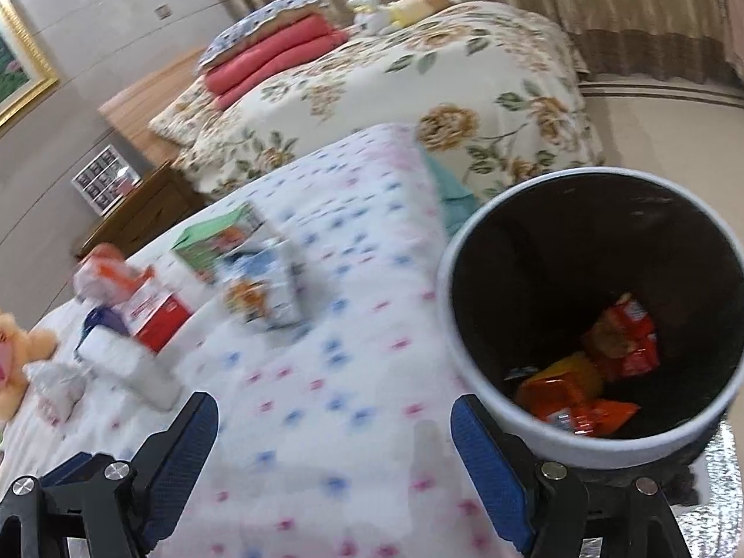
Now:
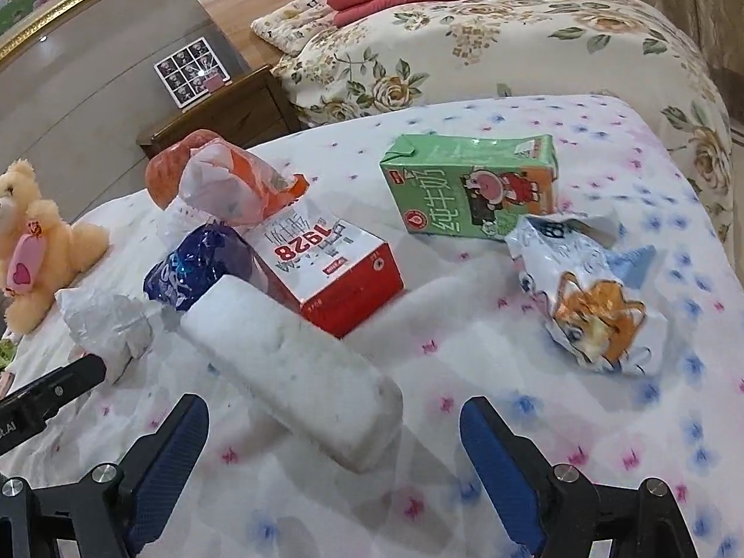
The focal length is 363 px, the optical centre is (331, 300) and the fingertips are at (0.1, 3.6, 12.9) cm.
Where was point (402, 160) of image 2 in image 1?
[182, 246]
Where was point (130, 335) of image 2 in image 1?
[71, 385]
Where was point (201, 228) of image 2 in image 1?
[92, 311]
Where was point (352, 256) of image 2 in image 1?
[158, 306]
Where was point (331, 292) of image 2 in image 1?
[150, 326]
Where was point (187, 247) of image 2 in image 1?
[86, 323]
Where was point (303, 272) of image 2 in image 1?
[139, 320]
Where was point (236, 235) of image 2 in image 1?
[112, 310]
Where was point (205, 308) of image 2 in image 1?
[85, 344]
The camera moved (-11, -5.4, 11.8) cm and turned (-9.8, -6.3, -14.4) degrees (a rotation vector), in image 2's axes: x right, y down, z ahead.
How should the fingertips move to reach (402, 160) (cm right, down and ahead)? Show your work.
Same point in image 1: (182, 246)
Lens distortion: too large to triangulate
Depth ≈ 16.8 cm
Right of the camera ≈ 3.5 cm
Down from the camera ≈ -6.9 cm
Offset = (right, down, depth) - fingertips = (3.5, -6.9, 16.8) - (0.1, 3.6, 12.9) = (3.4, -10.5, 3.9) cm
Is that point where the fingertips would close? no
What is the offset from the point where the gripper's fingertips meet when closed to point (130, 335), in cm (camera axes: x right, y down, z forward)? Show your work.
Same point in image 1: (71, 385)
Lens distortion: large, but it has little effect on this depth
Without the rotation = (71, 385) rotated by (9.8, 6.3, 14.4) degrees = (125, 262)
Parallax in y = 262 - 335 = -73 px
Pixels from centre = 262 - 300 = -38 px
Depth = (focal length · move down - pixels from centre · move ahead) / parallax = (363 · (-5.4) - (-38) · 11.8) / (-73) = (-1960.2 - (-448.4)) / (-73) = -1511.8 / (-73) = 20.7 cm
Right of the camera ≈ -13.0 cm
Down from the camera ≈ 2.3 cm
Offset = (right, down, depth) - fingertips = (-13.0, 2.3, 20.7) - (0.1, 3.6, 12.9) = (-13.1, -1.3, 7.8) cm
Is that point where the fingertips would close? no
